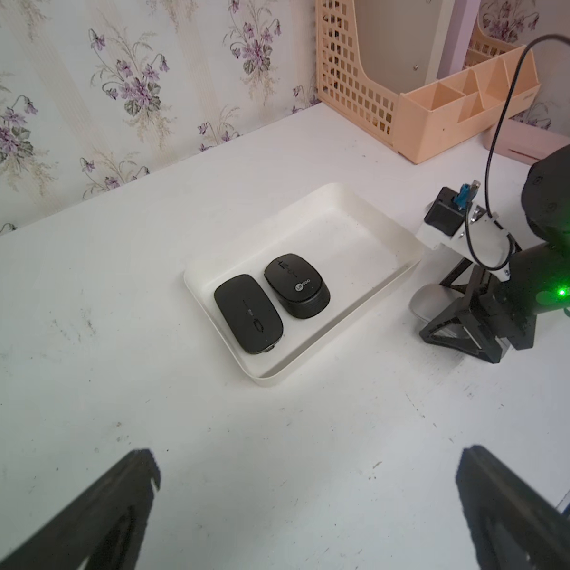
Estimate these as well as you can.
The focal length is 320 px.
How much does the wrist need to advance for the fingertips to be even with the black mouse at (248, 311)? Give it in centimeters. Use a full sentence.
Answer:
The forward offset of the black mouse at (248, 311) from the gripper's fingertips along the gripper's pointing direction is 26.5 centimeters.
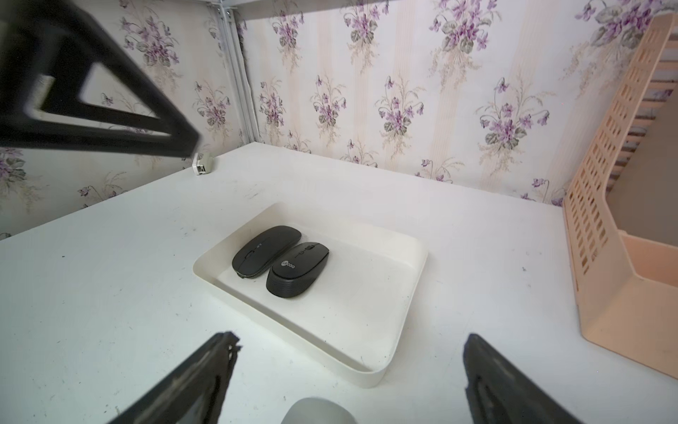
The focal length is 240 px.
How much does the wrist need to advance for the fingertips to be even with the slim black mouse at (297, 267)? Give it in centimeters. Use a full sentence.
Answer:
The forward offset of the slim black mouse at (297, 267) from the gripper's fingertips along the gripper's pointing direction is 18.8 centimeters.
